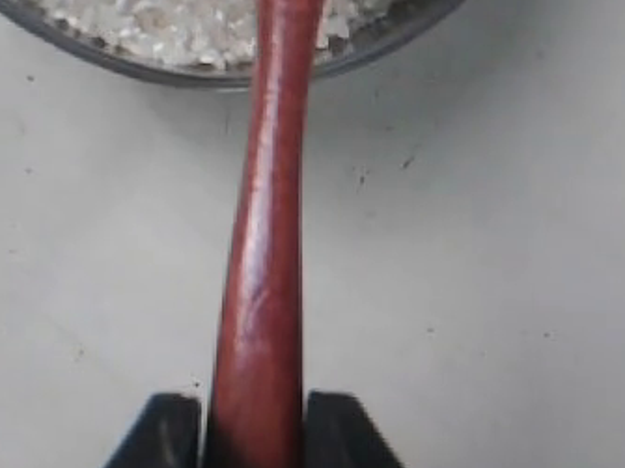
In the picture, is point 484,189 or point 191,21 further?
point 484,189

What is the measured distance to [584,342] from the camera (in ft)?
0.95

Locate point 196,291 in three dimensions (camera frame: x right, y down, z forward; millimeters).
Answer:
(-32, 16, 249)

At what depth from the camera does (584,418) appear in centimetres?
29.6

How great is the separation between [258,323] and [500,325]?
0.602 ft

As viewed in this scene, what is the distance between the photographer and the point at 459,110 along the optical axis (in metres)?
0.26

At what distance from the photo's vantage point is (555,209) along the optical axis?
27.4 centimetres

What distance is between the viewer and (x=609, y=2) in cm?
26.2

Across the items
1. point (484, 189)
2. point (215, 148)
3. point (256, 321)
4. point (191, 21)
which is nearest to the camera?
point (256, 321)

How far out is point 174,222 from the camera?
0.24m

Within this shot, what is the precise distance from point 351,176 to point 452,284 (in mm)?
46

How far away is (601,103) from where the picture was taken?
0.27m

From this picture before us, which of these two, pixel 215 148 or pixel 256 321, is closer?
pixel 256 321

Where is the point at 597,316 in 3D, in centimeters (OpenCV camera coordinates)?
(8.7, 2.5, 28.7)

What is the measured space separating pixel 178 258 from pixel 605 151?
128 millimetres

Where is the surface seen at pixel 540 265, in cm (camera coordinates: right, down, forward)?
(6.7, 0.9, 27.7)

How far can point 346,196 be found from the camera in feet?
0.83

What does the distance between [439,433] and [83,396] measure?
0.11 metres

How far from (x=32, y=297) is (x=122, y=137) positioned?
0.158 ft

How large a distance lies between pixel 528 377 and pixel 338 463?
0.20 meters

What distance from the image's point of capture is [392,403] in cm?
27.5

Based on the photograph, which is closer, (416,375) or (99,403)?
(99,403)

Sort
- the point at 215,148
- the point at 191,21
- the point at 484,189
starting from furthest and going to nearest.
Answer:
1. the point at 484,189
2. the point at 215,148
3. the point at 191,21
